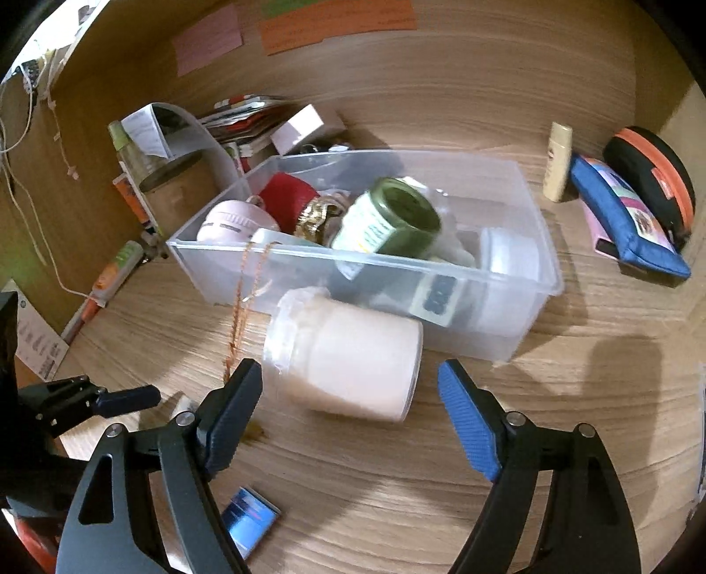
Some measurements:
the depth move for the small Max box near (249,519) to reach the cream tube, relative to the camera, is farther
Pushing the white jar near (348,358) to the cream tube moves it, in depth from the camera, farther
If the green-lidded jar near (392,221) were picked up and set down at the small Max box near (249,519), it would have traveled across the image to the left.
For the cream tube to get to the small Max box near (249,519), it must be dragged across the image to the left.
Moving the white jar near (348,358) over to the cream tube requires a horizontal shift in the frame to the right.
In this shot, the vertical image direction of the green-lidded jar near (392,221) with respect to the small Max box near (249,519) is up.
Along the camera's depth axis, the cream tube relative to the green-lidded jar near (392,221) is farther.
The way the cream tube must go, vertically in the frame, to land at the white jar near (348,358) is down.
